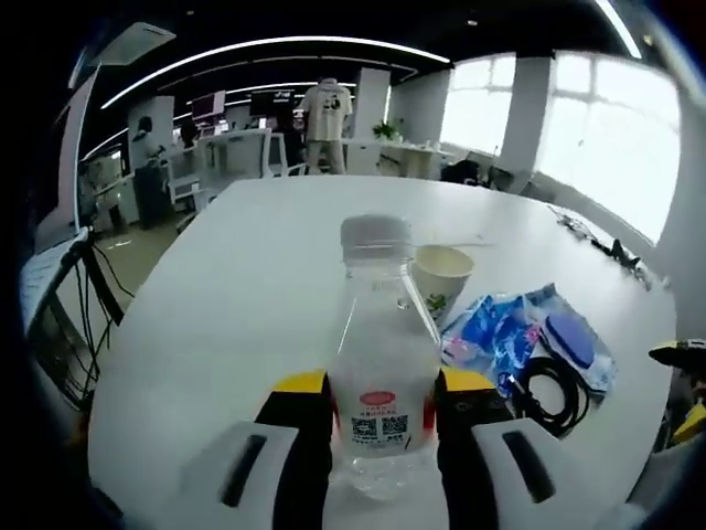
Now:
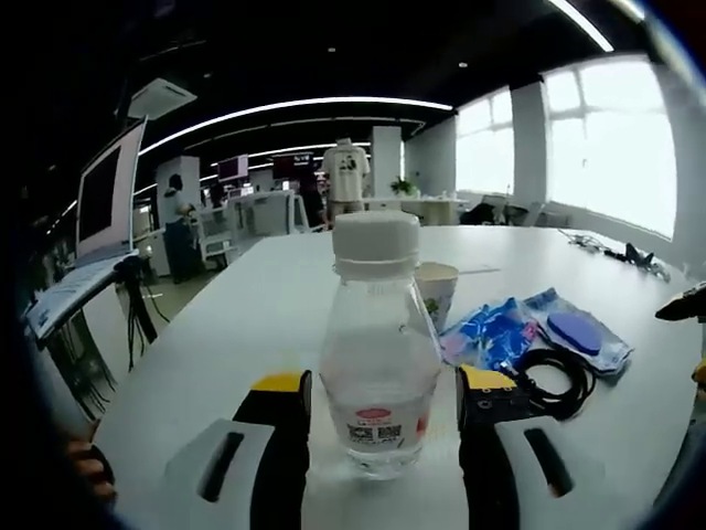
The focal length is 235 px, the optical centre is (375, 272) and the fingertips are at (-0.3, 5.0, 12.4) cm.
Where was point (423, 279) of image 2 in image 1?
[427, 272]
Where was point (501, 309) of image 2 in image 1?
[508, 309]
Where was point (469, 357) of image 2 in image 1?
[478, 366]
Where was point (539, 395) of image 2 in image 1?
[540, 415]
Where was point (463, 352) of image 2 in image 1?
[473, 360]
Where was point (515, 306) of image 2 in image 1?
[522, 306]
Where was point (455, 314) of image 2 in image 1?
[457, 306]
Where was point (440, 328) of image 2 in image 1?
[442, 323]
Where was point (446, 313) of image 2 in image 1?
[450, 307]
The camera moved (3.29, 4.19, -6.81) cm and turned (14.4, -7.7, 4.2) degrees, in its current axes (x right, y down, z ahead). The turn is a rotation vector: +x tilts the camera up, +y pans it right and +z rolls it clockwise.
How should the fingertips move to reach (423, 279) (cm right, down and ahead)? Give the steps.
Match in image 1: (427, 272)
Lens distortion: small
Corrected for the turn = (427, 272) rotated by (-14.4, 7.7, -4.2) degrees = (466, 328)
Disparity in y = 328 − 279 = 49 px
Pixels from centre = 328 − 272 = 56 px
Depth = (focal length × move down − pixels from centre × move ahead) ÷ disparity = (235 × 4.19 − 56 × (-6.81)) ÷ 49 = (984.65 − (-381.36)) ÷ 49 = 1366.01 ÷ 49 = 27.9 cm
Right of the camera = (x − centre x) × depth ÷ focal length = (423 − 375) × 27.9 ÷ 235 = 5.7 cm
Down from the camera = (y − centre y) × depth ÷ focal length = (279 − 272) × 27.9 ÷ 235 = 0.8 cm
Offset = (right, down, depth) − fingertips = (5.7, 0.8, 27.9) − (-0.3, 5.0, 12.4) = (6.0, -4.2, 15.5) cm
Would closing now pinch that exact spot? no
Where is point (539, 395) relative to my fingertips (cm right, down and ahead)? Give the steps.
Match in image 1: (540, 415)
Lens distortion: too large to triangulate
Depth by eye ≈ 16.1 cm
Right of the camera ≈ 15.8 cm
Down from the camera ≈ 11.9 cm
Offset = (right, down, depth) − fingertips = (15.8, 11.9, 16.1) − (-0.3, 5.0, 12.4) = (16.1, 6.9, 3.7) cm
Would closing now pinch that exact spot? no
